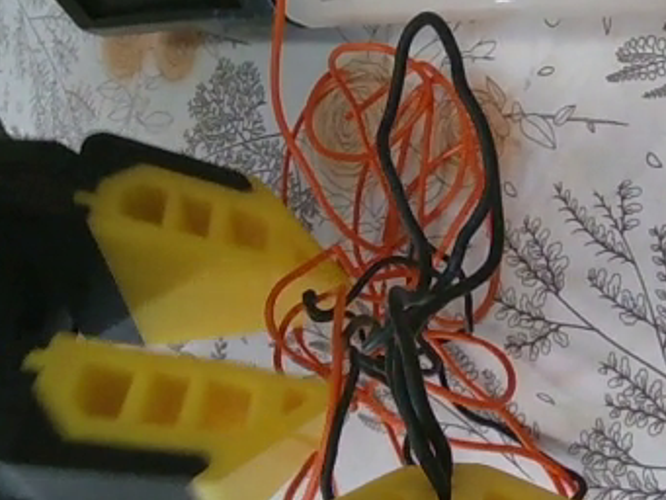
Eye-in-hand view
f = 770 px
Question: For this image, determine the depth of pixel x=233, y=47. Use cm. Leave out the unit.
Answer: 27.1

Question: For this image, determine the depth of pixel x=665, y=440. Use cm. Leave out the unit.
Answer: 15.4

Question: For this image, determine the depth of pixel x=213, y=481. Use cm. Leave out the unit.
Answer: 15.0

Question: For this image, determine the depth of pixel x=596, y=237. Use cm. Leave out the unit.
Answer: 16.7

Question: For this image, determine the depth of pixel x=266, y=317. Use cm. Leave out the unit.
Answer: 19.4

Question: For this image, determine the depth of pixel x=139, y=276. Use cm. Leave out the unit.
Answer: 18.7

